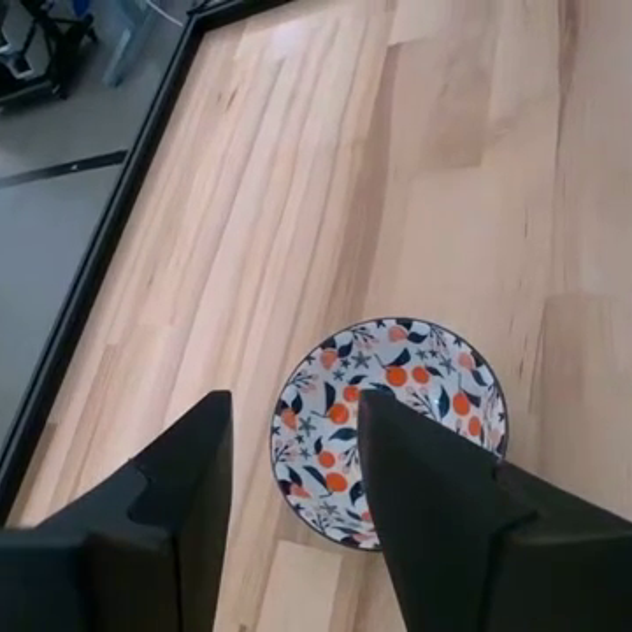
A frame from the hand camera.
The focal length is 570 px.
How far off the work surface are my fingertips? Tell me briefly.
I'd estimate 22.6 centimeters.
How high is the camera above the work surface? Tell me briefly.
It's 32.1 centimeters up.
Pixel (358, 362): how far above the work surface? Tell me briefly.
It's 3.7 centimeters up.
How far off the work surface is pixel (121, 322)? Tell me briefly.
It's 0.0 centimeters up.
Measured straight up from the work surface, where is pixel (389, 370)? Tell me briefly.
Its height is 2.5 centimeters.
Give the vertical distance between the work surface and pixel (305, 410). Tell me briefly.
Its height is 4.0 centimeters.
